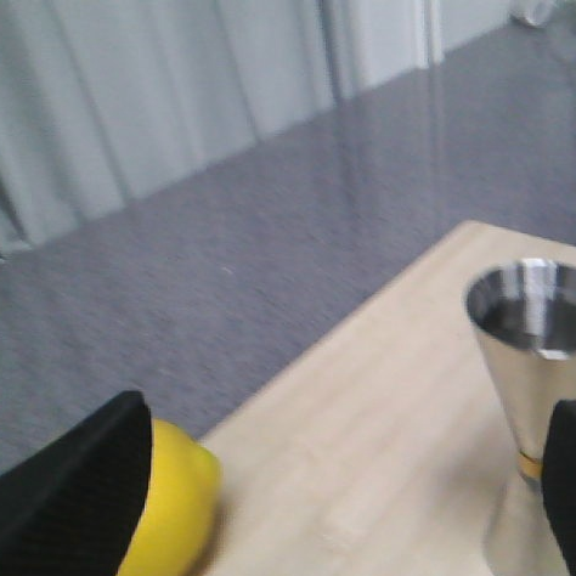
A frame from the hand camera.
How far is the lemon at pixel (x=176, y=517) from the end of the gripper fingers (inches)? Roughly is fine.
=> 5 inches
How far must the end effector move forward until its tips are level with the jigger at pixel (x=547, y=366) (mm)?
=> 53 millimetres
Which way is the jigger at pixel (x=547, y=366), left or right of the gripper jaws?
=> right
